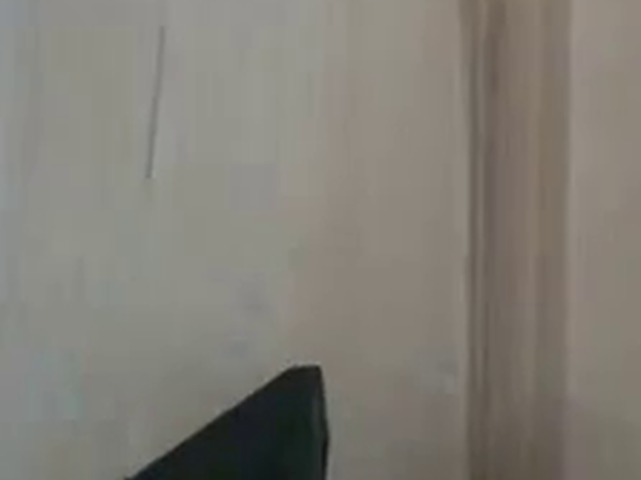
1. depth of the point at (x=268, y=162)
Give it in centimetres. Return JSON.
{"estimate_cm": 13.0}
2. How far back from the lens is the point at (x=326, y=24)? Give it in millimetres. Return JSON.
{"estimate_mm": 135}
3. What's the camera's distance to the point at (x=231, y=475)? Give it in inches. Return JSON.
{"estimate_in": 3.1}
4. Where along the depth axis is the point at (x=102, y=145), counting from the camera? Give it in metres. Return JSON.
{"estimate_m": 0.128}
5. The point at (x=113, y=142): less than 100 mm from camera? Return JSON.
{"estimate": false}
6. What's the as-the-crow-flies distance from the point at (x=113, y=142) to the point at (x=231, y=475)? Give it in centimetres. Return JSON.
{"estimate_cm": 6.2}
